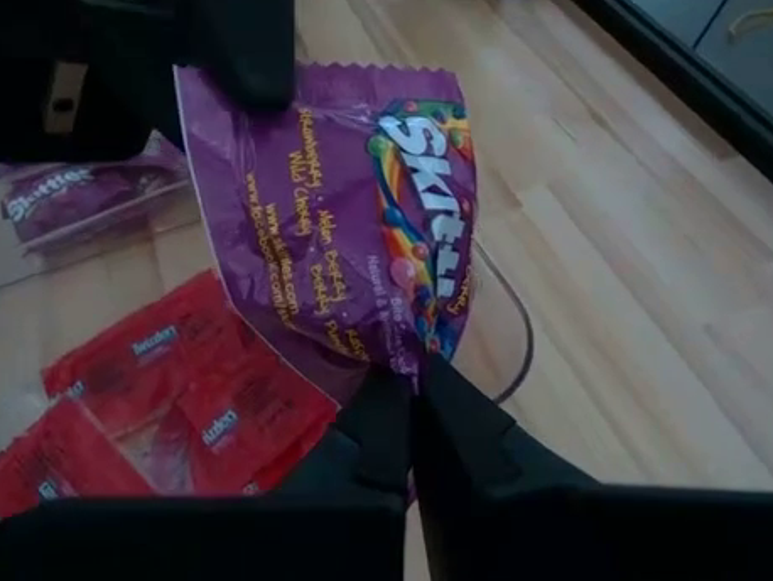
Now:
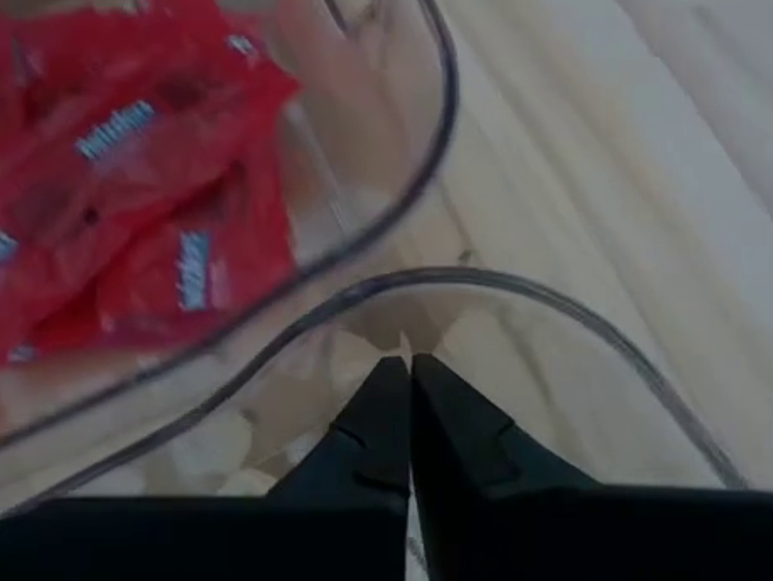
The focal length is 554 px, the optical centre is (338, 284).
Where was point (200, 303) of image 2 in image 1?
hidden
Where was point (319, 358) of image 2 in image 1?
hidden
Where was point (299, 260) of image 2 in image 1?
hidden
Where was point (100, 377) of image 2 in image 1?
hidden
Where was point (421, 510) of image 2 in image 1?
on the gripper
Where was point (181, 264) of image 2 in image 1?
hidden
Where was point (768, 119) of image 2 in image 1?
out of view
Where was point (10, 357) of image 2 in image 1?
hidden
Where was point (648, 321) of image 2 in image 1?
hidden
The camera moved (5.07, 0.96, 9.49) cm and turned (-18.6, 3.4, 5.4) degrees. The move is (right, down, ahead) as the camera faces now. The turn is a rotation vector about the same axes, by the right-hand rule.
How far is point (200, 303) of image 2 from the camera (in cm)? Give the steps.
Match in image 1: hidden, so can't triangulate
Depth ≈ 15.8 cm
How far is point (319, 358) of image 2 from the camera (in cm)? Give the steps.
Match in image 1: hidden, so can't triangulate
Depth ≈ 17.6 cm
